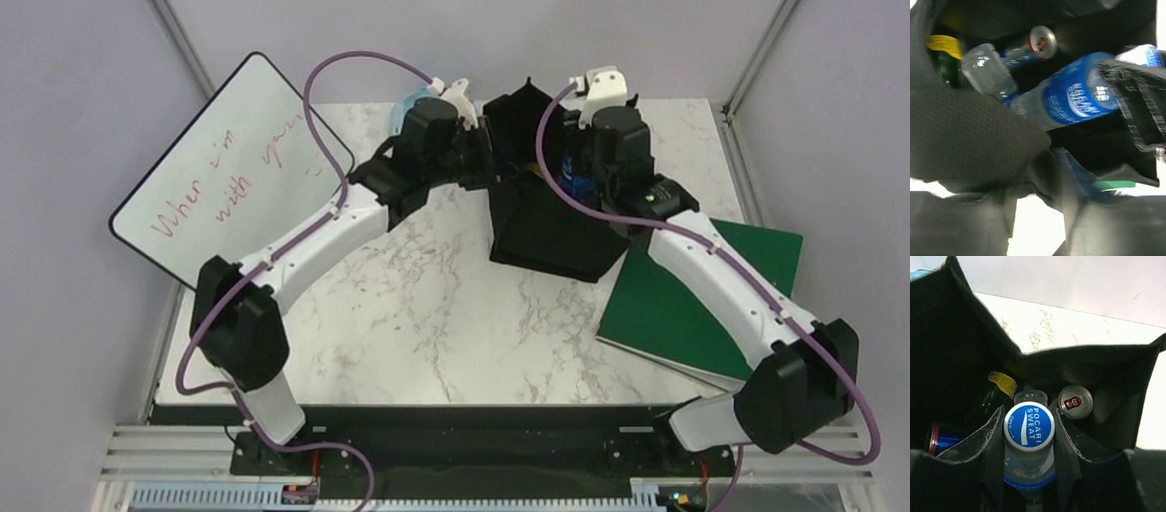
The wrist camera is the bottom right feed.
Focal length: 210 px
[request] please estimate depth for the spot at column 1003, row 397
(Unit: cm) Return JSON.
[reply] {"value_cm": 37.3}
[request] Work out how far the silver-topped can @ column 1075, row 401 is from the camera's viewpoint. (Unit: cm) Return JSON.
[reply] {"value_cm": 30.6}
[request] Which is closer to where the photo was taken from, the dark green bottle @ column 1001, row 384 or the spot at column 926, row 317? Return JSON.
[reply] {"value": "spot at column 926, row 317"}
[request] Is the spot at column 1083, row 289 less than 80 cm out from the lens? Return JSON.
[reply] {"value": true}
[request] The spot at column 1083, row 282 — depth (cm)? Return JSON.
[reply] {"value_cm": 46.6}
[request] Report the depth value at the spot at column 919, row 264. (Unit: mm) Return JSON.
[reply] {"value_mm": 471}
